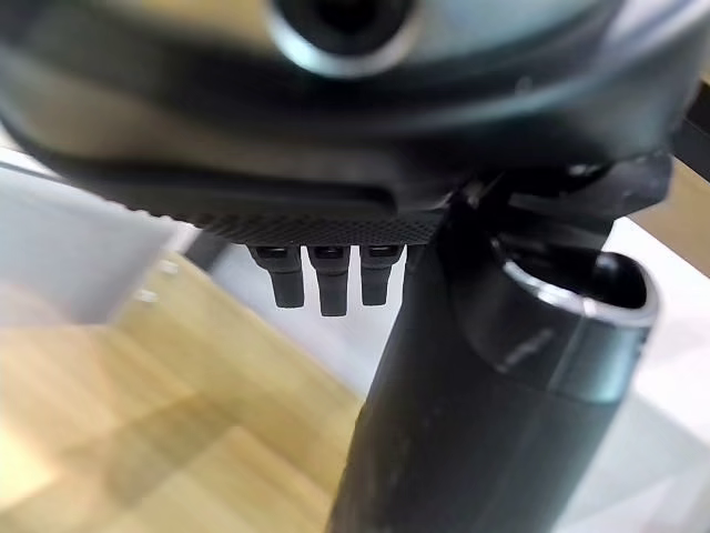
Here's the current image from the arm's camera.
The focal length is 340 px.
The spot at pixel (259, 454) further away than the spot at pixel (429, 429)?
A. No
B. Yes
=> B.
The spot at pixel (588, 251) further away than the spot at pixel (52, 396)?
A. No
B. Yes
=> A.
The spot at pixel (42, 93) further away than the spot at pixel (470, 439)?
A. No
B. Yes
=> A.
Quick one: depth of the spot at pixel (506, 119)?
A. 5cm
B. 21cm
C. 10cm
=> A.
